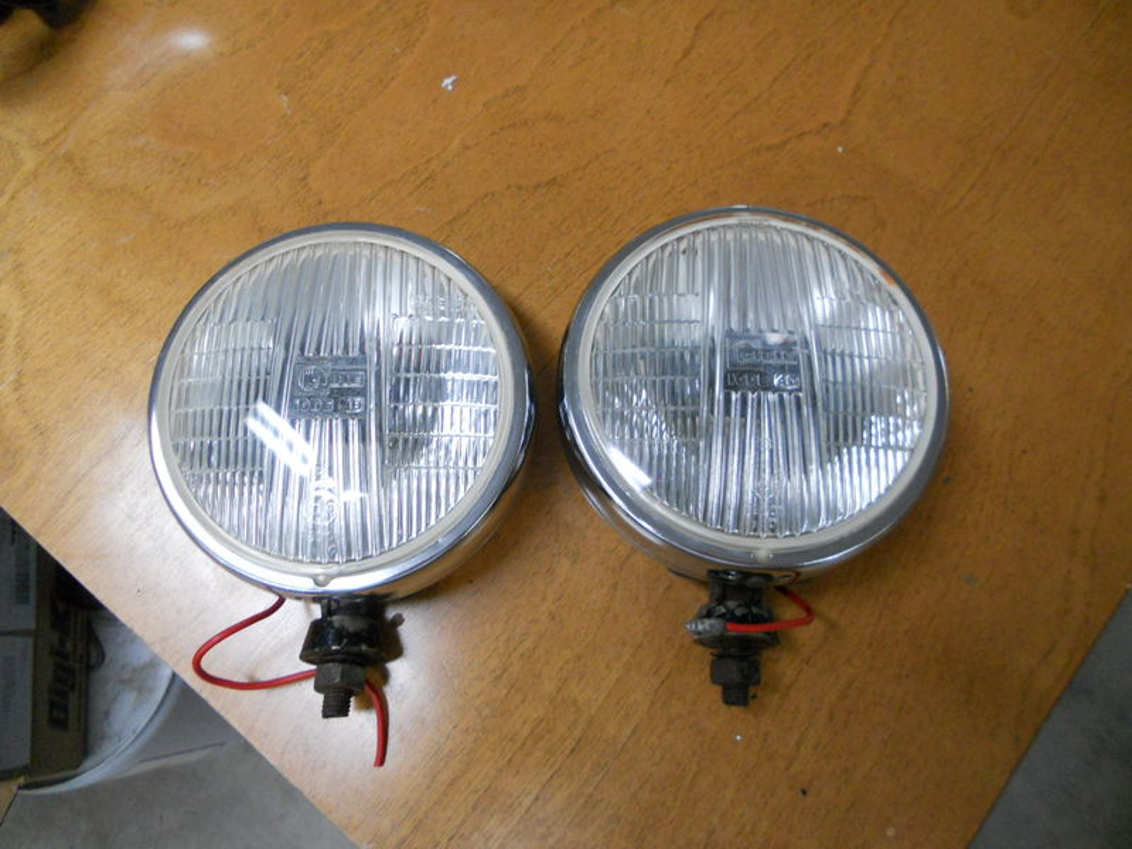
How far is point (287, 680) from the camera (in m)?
0.37
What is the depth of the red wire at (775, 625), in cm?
35.6
